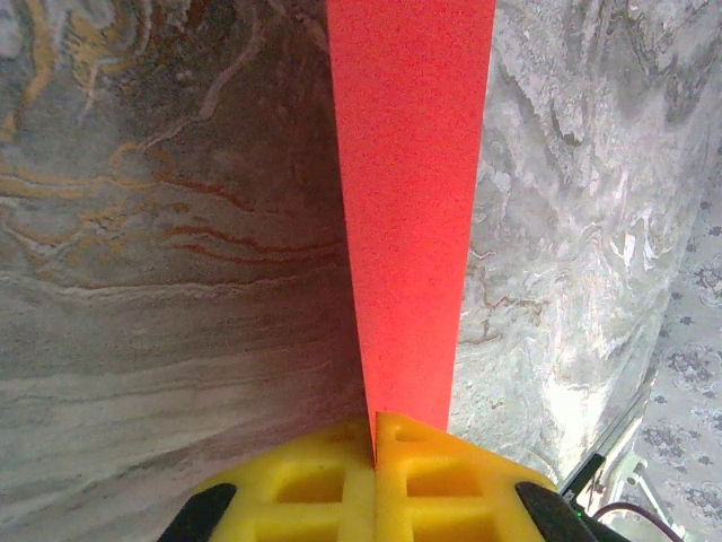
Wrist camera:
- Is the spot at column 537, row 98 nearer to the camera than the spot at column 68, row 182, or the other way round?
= spot at column 68, row 182
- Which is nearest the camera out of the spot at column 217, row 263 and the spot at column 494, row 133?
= spot at column 217, row 263
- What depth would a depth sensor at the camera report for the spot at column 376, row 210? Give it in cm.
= 9.3
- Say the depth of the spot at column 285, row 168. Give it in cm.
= 9.1
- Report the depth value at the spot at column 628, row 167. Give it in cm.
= 25.3
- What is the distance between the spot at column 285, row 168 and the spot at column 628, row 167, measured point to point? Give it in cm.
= 23.6
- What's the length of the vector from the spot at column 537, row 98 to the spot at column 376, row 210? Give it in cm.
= 10.0
